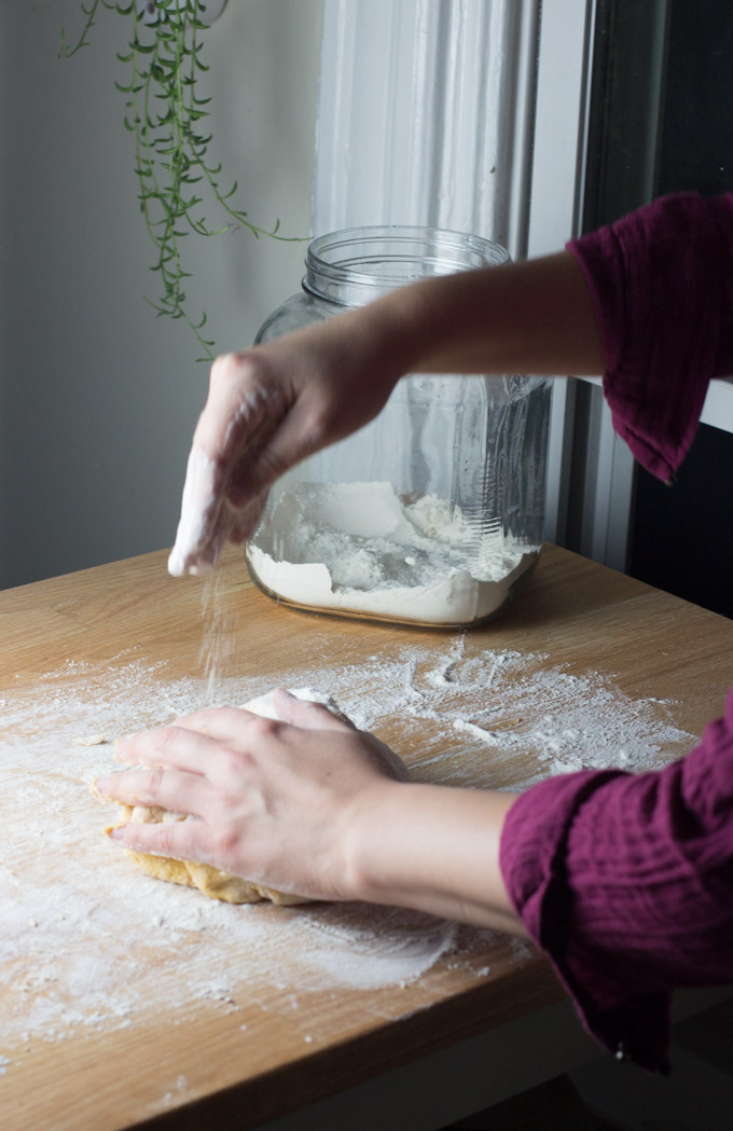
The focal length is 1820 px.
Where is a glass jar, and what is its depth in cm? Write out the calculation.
Location: (409, 465)
Endpoints: (409, 228), (412, 624)
Apparent size = √((412 - 409)² + (624 - 228)²) = 396 px
Real size ≈ 27.1 cm
Depth = focal length · real size / apparent size = 1820 · 27.1 / 396 = 124.6 cm
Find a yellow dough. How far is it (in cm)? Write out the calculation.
Location: (206, 871)
Endpoints: (169, 882), (344, 717)
Apparent size = √((344 - 169)² + (882 - 717)²) = 241 px
Real size ≈ 12.9 cm
Depth = focal length · real size / apparent size = 1820 · 12.9 / 241 = 97.4 cm
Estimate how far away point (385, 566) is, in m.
1.227
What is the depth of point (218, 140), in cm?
156.1
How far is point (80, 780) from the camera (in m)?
1.061
